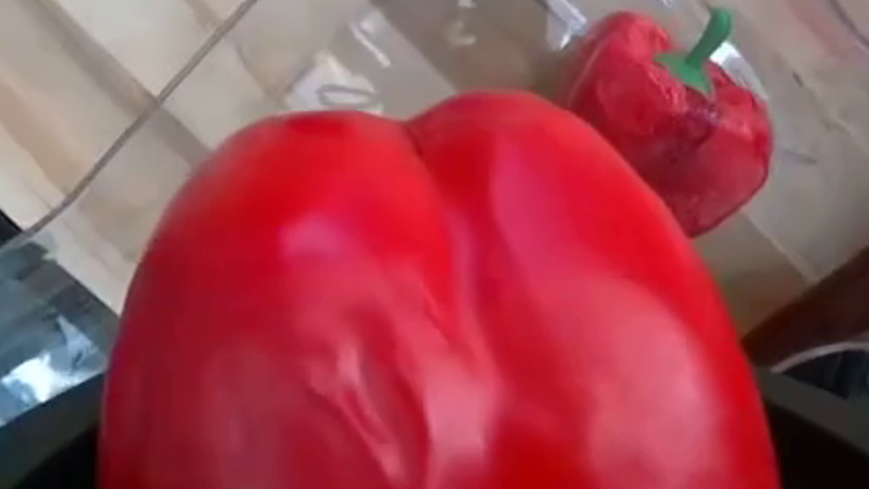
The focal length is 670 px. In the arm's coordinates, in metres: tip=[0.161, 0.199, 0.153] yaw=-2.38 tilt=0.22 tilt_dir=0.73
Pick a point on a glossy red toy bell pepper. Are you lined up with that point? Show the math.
Glossy red toy bell pepper: at (442, 354)
Spot straight below the gripper: (488, 158)
Offset right in the image ~ 0.006 m (as if seen from straight overhead; perspective puts the point's pixel left of the landing spot)
Offset up in the image ~ 0.023 m (as if seen from straight overhead; perspective puts the point's pixel below the landing spot)
Image right, in the arm's axes = (cos(yaw), sin(yaw)) = (cos(-2.38), sin(-2.38)) = (-0.724, -0.690)
Image up, in the arm's axes = (-sin(yaw), cos(yaw)) = (0.690, -0.724)
Move = offset right * image right + offset up * image up = 0.006 * (-0.724, -0.690) + 0.023 * (0.690, -0.724) = (0.012, -0.021) m
Target = tip + move = (0.161, 0.199) + (0.012, -0.021) = (0.173, 0.178) m
Distance to move = sqrt(0.012**2 + (-0.021)**2) = 0.024 m
Lined up (within 0.02 m)? 0.024 >= 0.02, so no
